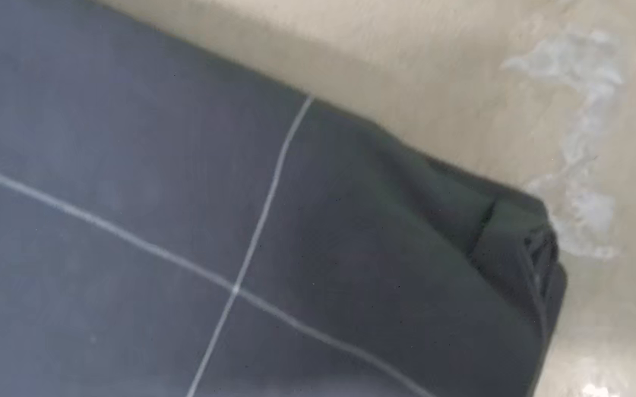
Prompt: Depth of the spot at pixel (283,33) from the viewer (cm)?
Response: Maybe 14.6 centimetres.

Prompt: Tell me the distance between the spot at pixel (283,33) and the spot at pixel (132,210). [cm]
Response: It's about 6.1 centimetres.

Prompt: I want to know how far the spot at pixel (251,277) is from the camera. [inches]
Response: Looks like 5.7 inches.

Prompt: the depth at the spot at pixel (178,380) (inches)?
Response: The spot at pixel (178,380) sits about 6.0 inches away.

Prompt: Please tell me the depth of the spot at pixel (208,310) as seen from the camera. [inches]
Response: Around 5.8 inches.

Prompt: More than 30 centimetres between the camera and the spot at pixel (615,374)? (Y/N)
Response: N

